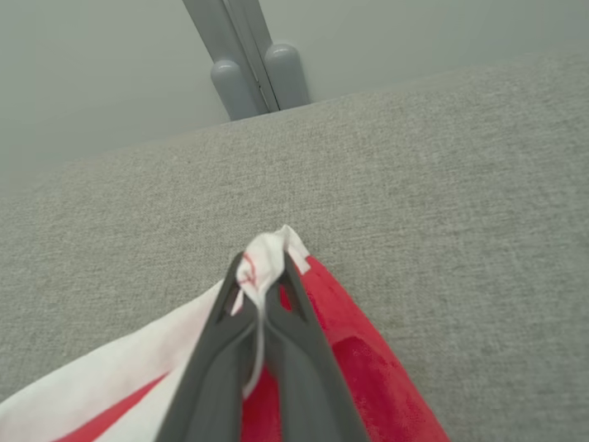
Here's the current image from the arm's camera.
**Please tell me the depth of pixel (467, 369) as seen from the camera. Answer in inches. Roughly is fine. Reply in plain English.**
From the lens, pixel (467, 369) is about 5 in away.

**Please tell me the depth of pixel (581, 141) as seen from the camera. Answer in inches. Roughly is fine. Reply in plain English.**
From the lens, pixel (581, 141) is about 6 in away.

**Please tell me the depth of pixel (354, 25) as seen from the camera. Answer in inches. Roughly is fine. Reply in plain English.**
From the lens, pixel (354, 25) is about 18 in away.

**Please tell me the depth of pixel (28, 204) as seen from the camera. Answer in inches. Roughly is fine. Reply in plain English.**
From the lens, pixel (28, 204) is about 9 in away.

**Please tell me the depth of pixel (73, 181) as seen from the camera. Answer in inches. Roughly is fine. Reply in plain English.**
From the lens, pixel (73, 181) is about 9 in away.

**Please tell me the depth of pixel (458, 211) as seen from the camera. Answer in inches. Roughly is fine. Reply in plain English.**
From the lens, pixel (458, 211) is about 6 in away.

